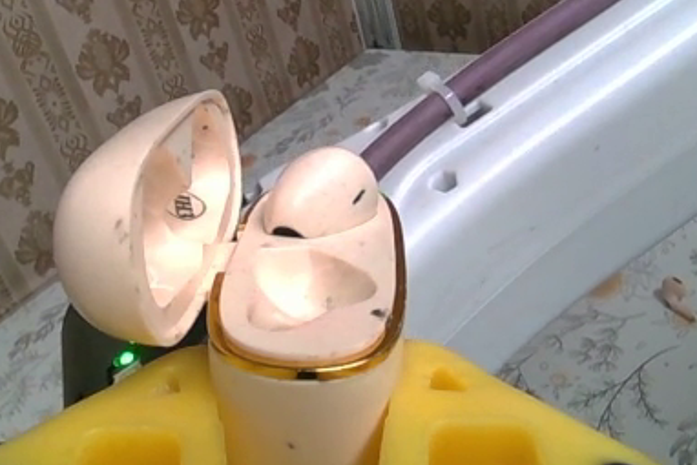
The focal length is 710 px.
<question>To reach the earbud near column 325, row 192, does the lid near column 183, row 208 need to go left or right, judging by the image? Format: JSON</question>
<answer>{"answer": "right"}</answer>
<question>Looking at this image, is the earbud near column 325, row 192 narrow enough for a gripper whose fingers open to 3 cm? Format: JSON</question>
<answer>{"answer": true}</answer>
